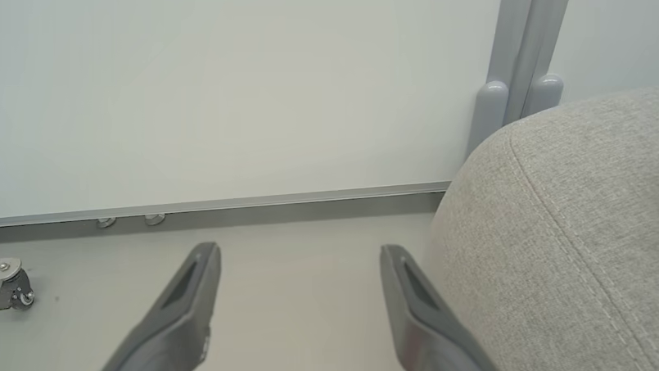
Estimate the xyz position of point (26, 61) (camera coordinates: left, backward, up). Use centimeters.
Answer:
(42.2, -54.6, 17.7)

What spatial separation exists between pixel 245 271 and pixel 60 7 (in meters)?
0.453

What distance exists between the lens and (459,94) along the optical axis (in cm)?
60.2

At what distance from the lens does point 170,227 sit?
2.576ft

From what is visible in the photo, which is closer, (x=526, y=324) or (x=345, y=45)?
(x=526, y=324)

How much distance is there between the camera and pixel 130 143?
0.627m

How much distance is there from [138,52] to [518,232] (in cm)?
52.0

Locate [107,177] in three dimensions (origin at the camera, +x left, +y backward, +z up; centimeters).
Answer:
(37.7, -66.2, 1.7)

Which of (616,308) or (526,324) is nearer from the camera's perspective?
(616,308)

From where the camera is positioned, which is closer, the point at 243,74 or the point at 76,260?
the point at 243,74

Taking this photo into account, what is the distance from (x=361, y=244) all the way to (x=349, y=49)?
0.313 meters

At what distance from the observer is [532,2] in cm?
54.2

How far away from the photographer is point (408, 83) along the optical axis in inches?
23.19

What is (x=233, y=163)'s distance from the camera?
2.144ft

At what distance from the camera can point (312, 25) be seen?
0.544 meters

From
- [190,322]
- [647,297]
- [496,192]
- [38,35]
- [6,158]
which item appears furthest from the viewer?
[6,158]

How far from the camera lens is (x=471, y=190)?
31.0 cm

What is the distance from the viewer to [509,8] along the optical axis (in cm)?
54.3

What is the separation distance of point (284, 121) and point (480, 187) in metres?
0.373

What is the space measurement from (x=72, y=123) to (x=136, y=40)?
0.178 meters

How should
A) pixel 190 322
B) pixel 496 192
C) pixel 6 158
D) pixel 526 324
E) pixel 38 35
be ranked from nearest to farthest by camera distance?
pixel 190 322, pixel 526 324, pixel 496 192, pixel 38 35, pixel 6 158

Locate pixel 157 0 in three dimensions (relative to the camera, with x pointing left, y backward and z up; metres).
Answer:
(0.213, -0.517, 0.229)

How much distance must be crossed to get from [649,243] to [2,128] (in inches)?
31.11
